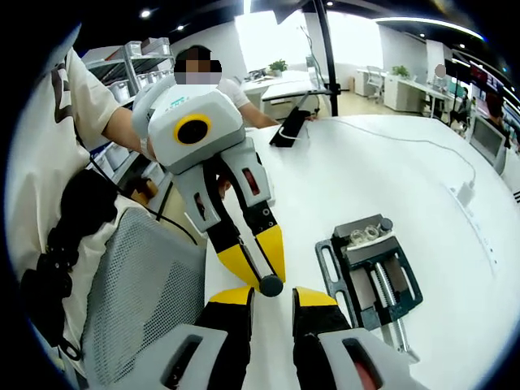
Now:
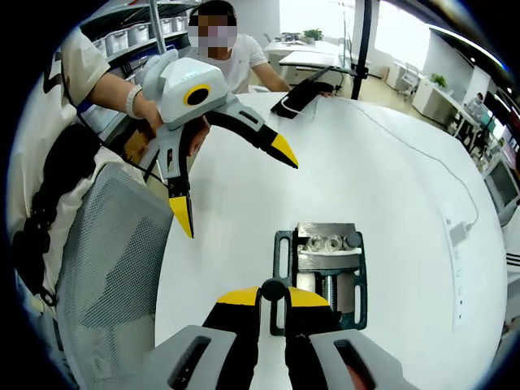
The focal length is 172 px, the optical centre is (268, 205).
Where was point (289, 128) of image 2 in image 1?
[292, 156]
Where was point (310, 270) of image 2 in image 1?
[360, 262]
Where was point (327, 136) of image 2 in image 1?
[326, 153]
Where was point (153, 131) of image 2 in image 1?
[150, 190]
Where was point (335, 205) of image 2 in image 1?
[357, 208]
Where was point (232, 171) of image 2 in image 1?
hidden
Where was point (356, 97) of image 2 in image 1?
[336, 114]
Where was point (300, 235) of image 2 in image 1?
[341, 236]
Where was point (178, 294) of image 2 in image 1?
hidden
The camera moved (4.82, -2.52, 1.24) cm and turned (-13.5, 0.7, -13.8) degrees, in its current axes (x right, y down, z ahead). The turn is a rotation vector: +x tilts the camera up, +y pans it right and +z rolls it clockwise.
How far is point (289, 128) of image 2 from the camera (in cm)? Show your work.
In image 1: (292, 156)
Lens distortion: too large to triangulate
Depth by eye ≈ 38.8 cm
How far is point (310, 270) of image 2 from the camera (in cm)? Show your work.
In image 1: (360, 262)
Lens distortion: too large to triangulate
Depth by eye ≈ 18.7 cm
